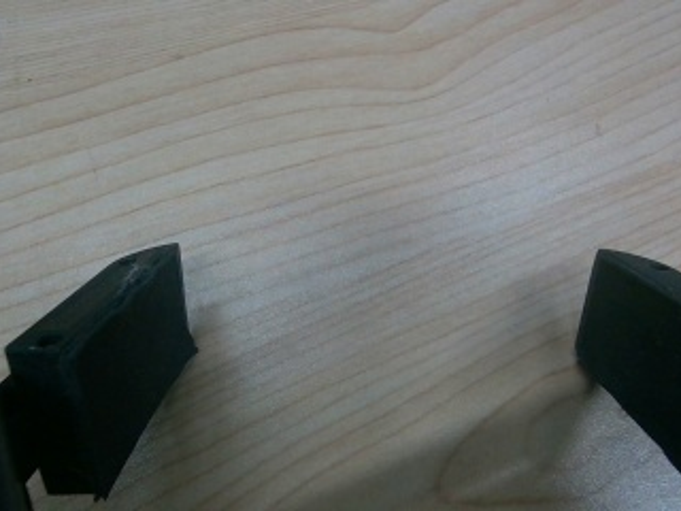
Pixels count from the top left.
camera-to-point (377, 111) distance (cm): 13.0
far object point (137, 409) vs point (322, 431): point (322, 431)
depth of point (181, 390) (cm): 9.6
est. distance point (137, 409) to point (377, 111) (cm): 9.6
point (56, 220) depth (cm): 11.4
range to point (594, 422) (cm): 9.3
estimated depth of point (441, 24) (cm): 14.6
